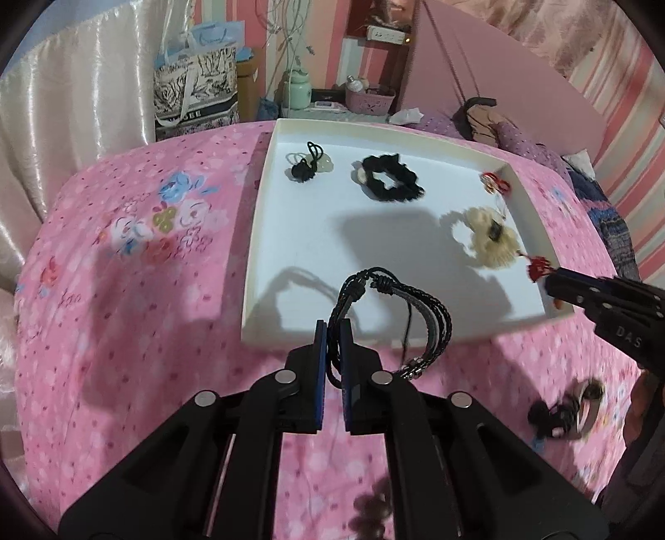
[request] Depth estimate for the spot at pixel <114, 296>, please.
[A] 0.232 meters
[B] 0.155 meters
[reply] B
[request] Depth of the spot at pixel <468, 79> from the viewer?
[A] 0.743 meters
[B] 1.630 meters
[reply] A
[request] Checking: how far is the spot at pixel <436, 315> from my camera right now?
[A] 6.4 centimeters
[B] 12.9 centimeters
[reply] B
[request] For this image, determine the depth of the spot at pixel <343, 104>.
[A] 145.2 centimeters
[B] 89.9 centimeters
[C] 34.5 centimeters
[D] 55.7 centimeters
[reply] B
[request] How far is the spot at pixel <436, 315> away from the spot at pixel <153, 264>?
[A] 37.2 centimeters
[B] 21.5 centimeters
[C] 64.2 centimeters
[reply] B
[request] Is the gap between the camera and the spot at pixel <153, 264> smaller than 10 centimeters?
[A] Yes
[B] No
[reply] B
